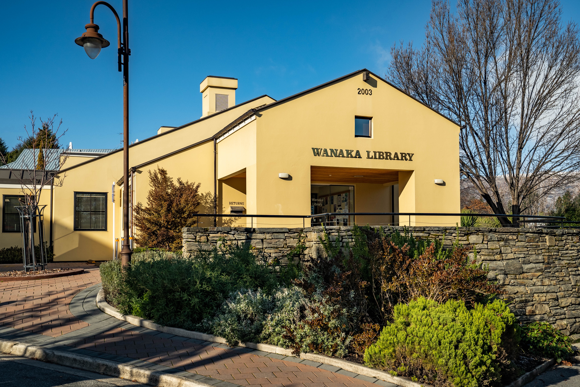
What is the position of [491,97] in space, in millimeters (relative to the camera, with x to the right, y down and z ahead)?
(9147, -4325, 19438)

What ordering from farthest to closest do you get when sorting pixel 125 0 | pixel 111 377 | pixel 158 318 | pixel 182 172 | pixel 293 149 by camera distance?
1. pixel 182 172
2. pixel 293 149
3. pixel 125 0
4. pixel 158 318
5. pixel 111 377

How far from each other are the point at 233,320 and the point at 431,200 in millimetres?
10844

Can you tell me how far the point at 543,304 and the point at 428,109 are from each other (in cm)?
764

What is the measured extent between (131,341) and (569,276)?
1201cm

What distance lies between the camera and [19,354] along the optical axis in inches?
247

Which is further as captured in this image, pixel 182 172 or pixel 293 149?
pixel 182 172

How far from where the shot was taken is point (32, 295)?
985 centimetres

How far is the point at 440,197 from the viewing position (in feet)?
51.3

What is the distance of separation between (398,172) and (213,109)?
11285 mm

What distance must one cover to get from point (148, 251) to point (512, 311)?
1020 cm

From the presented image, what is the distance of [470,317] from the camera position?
236 inches

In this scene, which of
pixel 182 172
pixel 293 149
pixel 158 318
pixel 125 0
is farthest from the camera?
pixel 182 172

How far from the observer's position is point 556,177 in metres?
19.5

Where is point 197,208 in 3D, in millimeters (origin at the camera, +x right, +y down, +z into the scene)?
(-3495, 561, 16203)

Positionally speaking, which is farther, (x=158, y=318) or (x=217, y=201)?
(x=217, y=201)

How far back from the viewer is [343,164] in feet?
48.1

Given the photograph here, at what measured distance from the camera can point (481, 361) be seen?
5398 mm

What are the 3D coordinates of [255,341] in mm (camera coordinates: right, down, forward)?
(-525, 2262, 6543)

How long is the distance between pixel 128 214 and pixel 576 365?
1000cm

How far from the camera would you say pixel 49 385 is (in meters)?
5.06

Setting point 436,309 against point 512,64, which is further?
point 512,64

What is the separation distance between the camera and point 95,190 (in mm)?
18750
